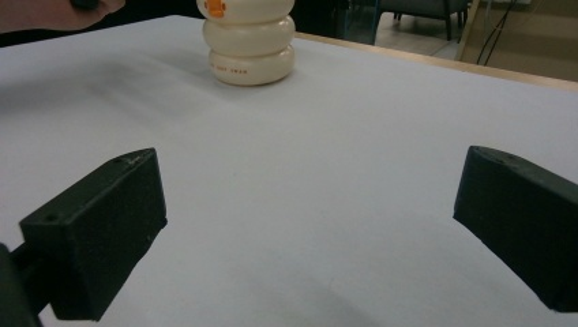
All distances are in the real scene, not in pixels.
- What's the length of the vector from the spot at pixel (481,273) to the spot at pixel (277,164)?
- I get 137 mm.
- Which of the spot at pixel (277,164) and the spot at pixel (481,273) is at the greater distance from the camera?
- I think the spot at pixel (277,164).
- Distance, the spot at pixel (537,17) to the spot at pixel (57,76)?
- The distance is about 1521 mm.
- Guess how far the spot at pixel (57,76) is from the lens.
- The depth is 369 mm.
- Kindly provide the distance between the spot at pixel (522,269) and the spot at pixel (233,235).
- That's roughly 130 mm.
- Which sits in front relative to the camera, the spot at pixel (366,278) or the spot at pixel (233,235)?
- The spot at pixel (366,278), it seems.
